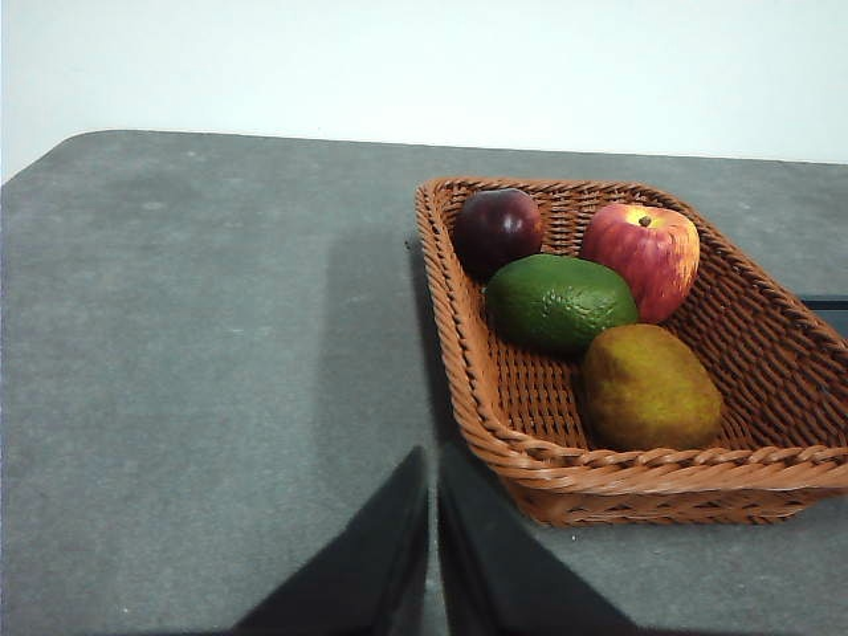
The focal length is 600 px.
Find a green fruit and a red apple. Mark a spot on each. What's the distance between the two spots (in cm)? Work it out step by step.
Green fruit: at (549, 304), depth ≈ 32.6 cm
Red apple: at (649, 244), depth ≈ 34.8 cm
Offset in the image plane ≈ 7.1 cm
Depth offset = 34.8 - 32.6 = 2.2 cm
Distance = √(offset in the image plane² + depth offset²) = √(7.1² + 2.2²) = 7.4 cm
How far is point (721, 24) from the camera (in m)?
0.68
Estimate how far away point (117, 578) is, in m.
0.23
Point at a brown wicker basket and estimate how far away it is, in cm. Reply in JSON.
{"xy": [775, 361], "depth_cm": 30.9}
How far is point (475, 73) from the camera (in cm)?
68.2
